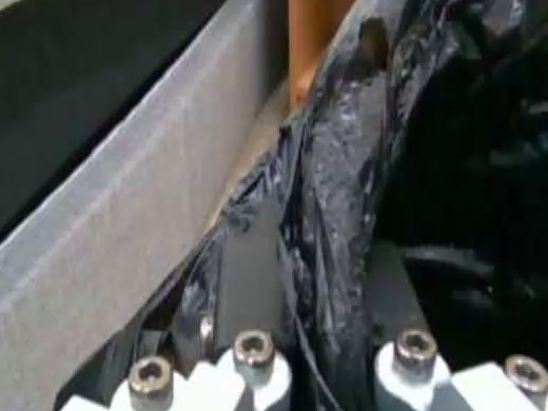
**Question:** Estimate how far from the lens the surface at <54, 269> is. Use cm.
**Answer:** The depth is 45.1 cm.

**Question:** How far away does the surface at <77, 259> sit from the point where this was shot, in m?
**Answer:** That's 0.480 m.

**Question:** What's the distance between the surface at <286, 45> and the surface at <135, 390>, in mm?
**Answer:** About 1080 mm.

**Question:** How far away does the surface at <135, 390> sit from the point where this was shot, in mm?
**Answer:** 90 mm.

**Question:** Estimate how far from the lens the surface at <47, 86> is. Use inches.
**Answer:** Close to 18.6 in.

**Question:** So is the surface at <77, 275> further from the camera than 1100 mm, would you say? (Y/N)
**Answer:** N

